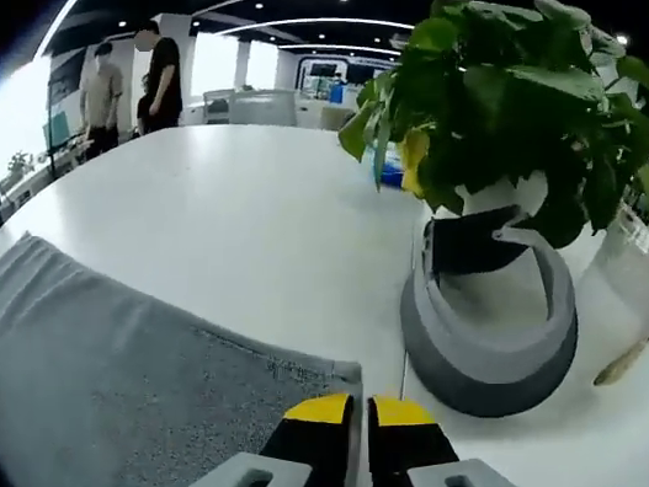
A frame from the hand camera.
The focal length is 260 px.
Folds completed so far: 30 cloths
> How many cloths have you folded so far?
30 cloths
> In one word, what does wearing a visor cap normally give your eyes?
Shade
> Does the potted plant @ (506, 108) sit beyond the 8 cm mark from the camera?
yep
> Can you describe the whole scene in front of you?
A grey cloth lies across a pale tabletop in front of my yellow-tipped gripper, with a grey visor-style cap and a leafy green plant to the right. In the background, two people stand on the left in a large room with bright windows and ceiling lights.
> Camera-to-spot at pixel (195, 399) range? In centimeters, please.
about 11.8 cm
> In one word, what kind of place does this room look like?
Office
